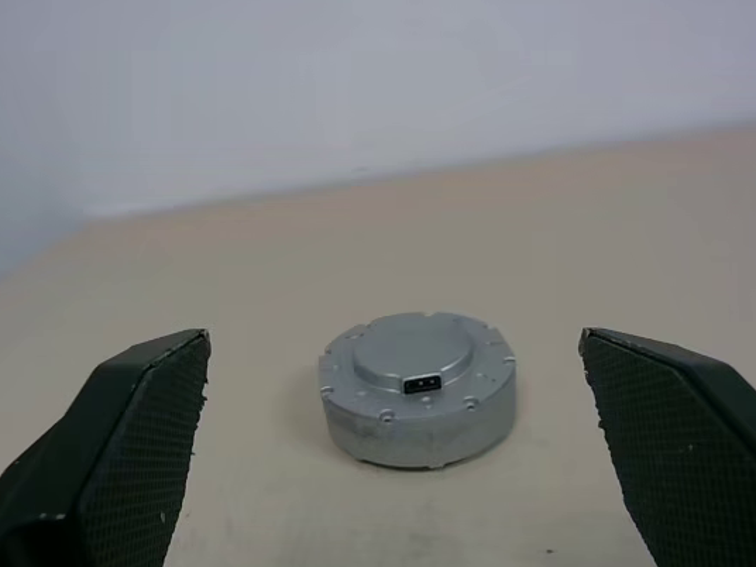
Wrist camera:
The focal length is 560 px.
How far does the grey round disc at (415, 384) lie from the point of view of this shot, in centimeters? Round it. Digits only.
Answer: 22
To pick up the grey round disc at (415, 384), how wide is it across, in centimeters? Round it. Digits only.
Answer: 8
